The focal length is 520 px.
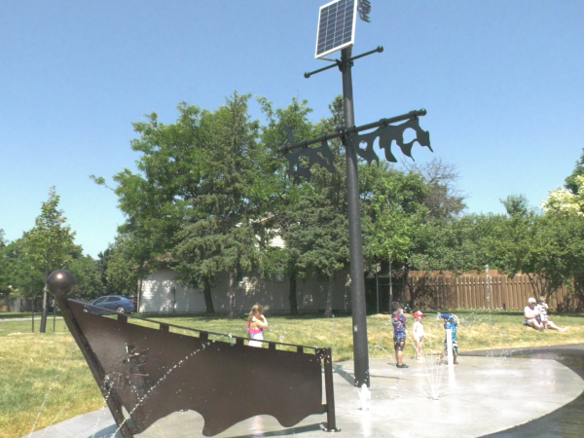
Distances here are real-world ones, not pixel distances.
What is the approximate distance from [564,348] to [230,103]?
20.6 metres

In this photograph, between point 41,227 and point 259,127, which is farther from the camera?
point 259,127

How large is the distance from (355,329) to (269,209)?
21.0 m

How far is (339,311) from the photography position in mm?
34323

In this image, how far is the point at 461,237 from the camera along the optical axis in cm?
3351

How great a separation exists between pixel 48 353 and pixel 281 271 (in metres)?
18.3

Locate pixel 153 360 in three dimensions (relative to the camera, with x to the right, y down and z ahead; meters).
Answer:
(-1.37, 1.40, 5.07)

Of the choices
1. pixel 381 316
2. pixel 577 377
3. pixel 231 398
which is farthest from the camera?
pixel 381 316

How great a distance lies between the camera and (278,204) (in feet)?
97.6

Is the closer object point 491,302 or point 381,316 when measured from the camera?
point 381,316

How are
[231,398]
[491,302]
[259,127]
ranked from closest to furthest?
[231,398] < [491,302] < [259,127]

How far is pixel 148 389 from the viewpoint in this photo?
505 centimetres

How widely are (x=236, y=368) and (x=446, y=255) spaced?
25.5 m

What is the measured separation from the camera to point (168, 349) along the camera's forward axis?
5142 mm

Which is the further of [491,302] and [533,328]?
[491,302]

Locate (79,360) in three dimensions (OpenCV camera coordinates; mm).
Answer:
(-4412, 2935, 10590)

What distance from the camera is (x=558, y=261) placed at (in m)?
21.3

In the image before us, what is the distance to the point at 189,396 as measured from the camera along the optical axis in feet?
17.1

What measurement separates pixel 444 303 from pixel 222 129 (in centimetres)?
1534

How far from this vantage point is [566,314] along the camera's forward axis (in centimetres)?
2322

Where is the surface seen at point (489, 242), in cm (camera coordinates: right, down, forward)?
(888, 107, 2373)

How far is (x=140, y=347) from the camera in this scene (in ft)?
16.5

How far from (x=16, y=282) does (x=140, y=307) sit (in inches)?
847
